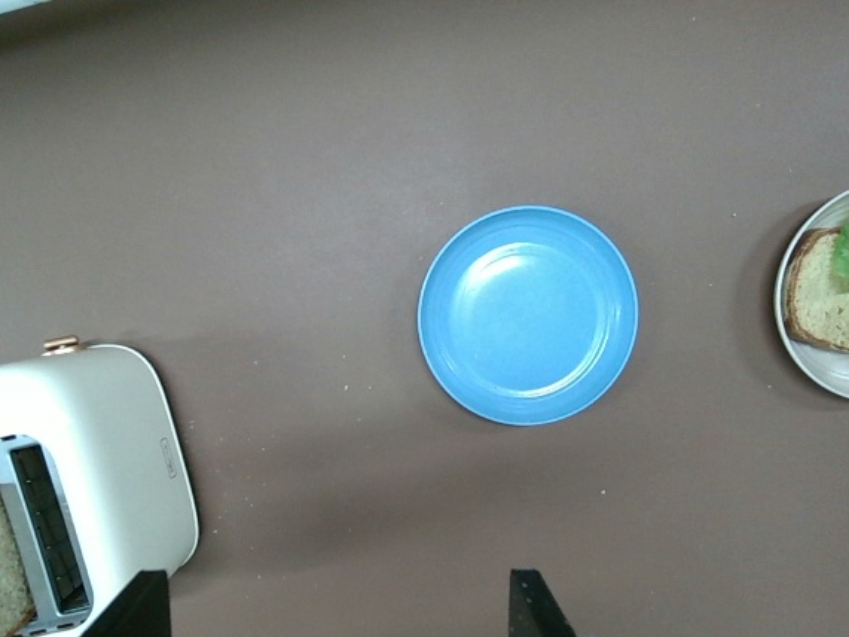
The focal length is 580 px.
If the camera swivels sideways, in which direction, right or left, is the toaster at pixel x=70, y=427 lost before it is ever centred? Right
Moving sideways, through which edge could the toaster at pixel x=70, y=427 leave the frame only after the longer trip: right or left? Right
